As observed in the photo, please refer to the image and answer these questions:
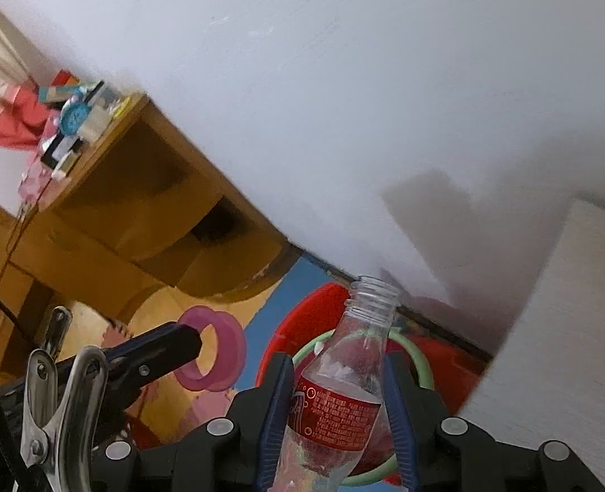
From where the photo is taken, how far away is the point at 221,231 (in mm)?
1397

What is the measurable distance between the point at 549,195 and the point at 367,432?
0.204 meters

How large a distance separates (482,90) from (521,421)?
0.187 meters

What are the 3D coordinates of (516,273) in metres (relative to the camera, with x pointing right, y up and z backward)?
(0.230, -0.026, -0.320)

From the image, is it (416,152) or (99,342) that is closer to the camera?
(416,152)

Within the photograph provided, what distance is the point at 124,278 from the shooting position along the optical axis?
1.511 meters

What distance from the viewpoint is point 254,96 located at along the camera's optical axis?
1.258 feet

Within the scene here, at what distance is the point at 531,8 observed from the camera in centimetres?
10.2

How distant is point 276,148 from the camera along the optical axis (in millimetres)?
496

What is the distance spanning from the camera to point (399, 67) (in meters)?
0.202

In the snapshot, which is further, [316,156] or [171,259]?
[171,259]

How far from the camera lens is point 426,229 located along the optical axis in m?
0.397

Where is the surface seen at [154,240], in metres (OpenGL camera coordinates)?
(-0.475, 0.025, -1.032)

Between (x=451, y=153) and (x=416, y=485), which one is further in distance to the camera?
(x=451, y=153)

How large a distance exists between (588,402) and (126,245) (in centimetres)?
127.2

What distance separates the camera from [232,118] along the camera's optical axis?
1.632ft

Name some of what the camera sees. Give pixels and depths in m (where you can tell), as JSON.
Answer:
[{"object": "wooden desk", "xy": [127, 210], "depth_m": 1.117}, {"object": "empty clear plastic bottle", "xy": [334, 401]}]

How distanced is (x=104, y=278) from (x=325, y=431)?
1.651 m
